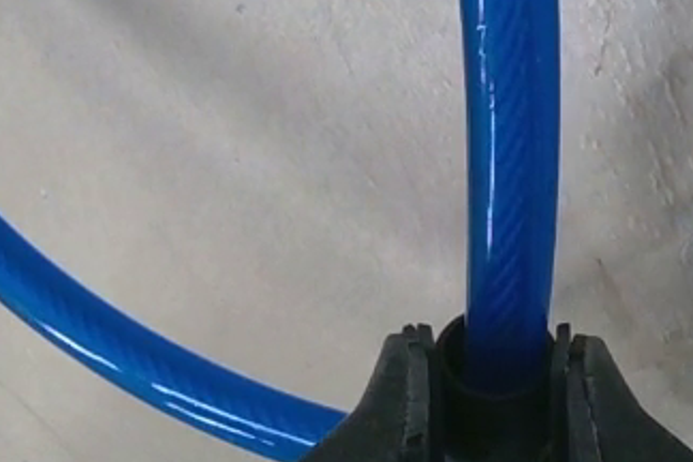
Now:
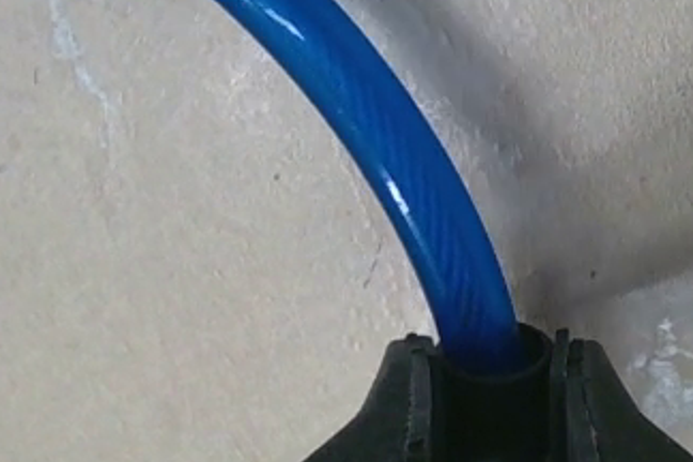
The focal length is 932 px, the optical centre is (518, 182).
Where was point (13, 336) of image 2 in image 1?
[273, 183]
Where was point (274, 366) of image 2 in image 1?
hidden
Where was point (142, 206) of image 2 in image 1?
[369, 23]
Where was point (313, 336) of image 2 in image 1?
hidden
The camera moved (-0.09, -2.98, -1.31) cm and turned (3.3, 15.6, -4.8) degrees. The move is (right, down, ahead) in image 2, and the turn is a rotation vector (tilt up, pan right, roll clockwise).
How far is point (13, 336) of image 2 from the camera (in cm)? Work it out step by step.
Same point in image 1: (273, 183)
Lens distortion: small
Corrected for the turn = (273, 183) rotated by (-3.3, -15.6, 4.8) degrees = (-29, 206)
Disparity in y = 206 - 336 = -130 px
Pixels from centre = 206 - 182 = 24 px
Depth = (focal length · move down - pixels from centre · move ahead) / disparity = (932 · (-2.98) - 24 · (-1.31)) / (-130) = (-2777.36 - (-31.44)) / (-130) = -2745.92 / (-130) = 21.1 cm
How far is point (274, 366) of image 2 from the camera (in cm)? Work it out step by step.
Same point in image 1: hidden, so can't triangulate
Depth ≈ 19.2 cm
